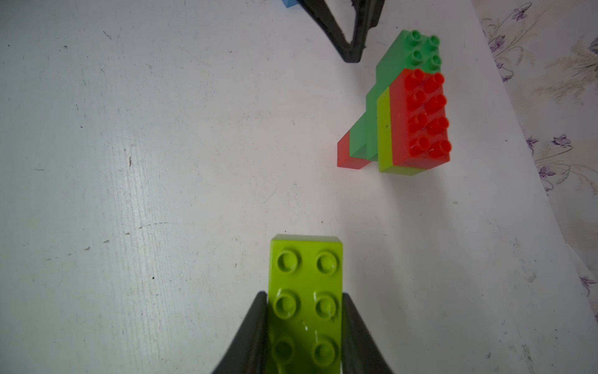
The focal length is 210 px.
Input: Checking: how far is the lime brick at pixel (x=305, y=268) from my camera right now?
Output: roughly 8.7 cm
Input: Checking: how far is the spot at (x=52, y=140) from my camera right now?
Output: roughly 21.3 cm
Input: Checking: how far is the spot at (x=496, y=357) from my camera right now?
Output: roughly 27.5 cm
Input: Checking: how far is the spot at (x=356, y=208) from my camera right now?
Output: roughly 27.1 cm
Input: Checking: how far is the spot at (x=113, y=65) from my camera right now?
Output: roughly 24.0 cm
Input: Checking: how far is the spot at (x=398, y=72) from my camera right now?
Output: roughly 16.3 cm
